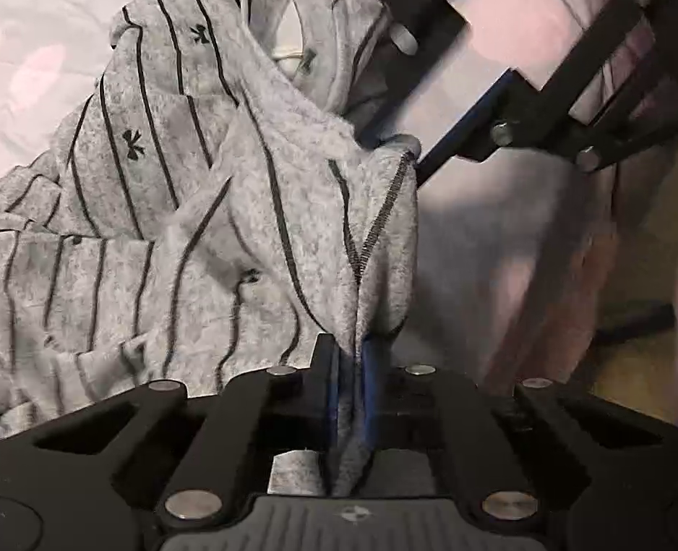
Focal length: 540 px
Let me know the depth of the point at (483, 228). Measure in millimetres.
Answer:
246
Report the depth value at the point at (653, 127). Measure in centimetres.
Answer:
13.6
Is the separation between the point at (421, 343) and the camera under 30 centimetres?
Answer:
Yep
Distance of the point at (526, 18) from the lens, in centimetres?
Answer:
27.9
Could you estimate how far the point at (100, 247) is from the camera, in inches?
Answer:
10.3
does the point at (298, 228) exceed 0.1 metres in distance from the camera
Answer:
Yep
